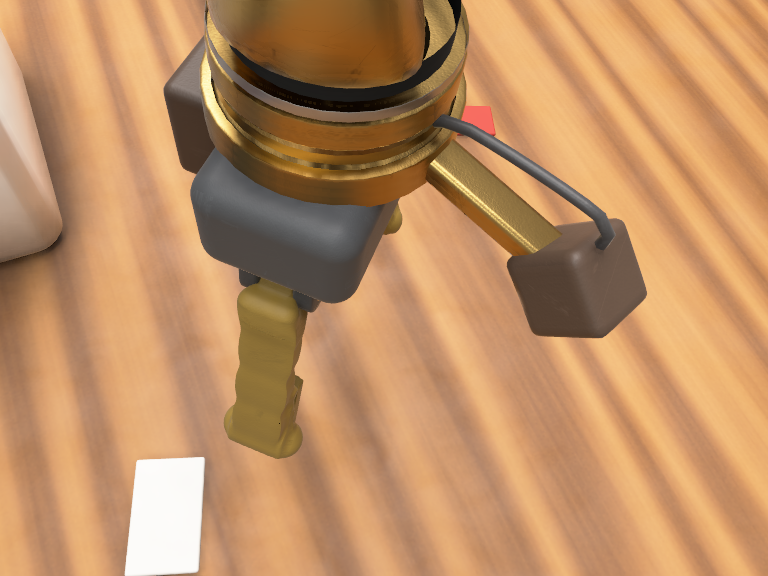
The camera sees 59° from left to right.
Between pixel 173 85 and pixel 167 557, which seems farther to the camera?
pixel 167 557

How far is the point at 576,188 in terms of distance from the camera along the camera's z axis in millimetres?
459

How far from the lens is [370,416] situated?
1.204ft

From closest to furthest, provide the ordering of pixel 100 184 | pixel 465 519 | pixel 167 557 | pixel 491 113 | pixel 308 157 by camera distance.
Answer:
pixel 308 157 → pixel 167 557 → pixel 465 519 → pixel 100 184 → pixel 491 113

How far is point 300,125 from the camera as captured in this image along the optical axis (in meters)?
0.150

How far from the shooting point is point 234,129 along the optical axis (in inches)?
6.47

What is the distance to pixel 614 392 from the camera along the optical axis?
0.388m

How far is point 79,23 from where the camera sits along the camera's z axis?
0.489m

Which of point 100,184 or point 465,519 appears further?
point 100,184

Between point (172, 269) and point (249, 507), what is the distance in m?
0.147

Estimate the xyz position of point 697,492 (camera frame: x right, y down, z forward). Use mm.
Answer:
(168, 110, 364)

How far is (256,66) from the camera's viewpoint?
0.482 ft

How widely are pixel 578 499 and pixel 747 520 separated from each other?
9.1 centimetres

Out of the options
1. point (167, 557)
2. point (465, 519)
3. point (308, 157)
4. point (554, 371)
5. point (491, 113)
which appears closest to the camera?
point (308, 157)

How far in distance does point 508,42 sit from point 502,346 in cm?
25.9

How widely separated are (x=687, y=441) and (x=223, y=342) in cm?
26.5

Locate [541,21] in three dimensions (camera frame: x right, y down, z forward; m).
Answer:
(0.125, -0.212, 0.539)

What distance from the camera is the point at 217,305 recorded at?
1.281 ft

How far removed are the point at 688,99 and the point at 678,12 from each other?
0.328 feet

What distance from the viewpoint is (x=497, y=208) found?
17.2cm

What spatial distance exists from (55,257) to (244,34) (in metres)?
0.314

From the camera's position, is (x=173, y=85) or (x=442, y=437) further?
(x=442, y=437)

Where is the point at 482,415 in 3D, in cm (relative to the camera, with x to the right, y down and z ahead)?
(5.4, 7.0, 37.3)
